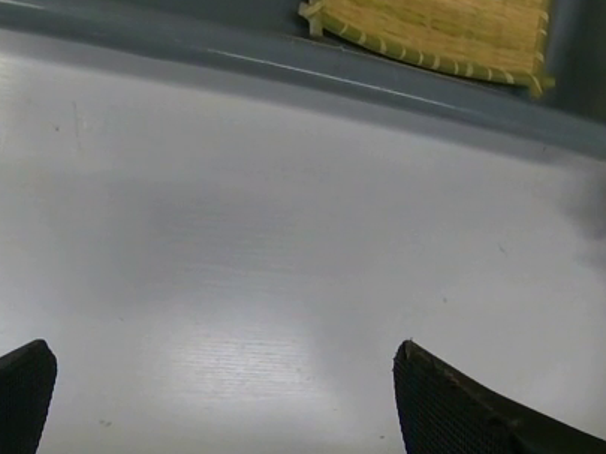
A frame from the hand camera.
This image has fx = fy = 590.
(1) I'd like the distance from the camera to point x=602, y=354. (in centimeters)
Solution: 64.6 cm
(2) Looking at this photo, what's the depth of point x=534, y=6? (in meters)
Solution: 0.488 m
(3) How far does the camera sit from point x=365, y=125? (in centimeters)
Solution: 46.1 cm
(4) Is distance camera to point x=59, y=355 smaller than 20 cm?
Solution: no
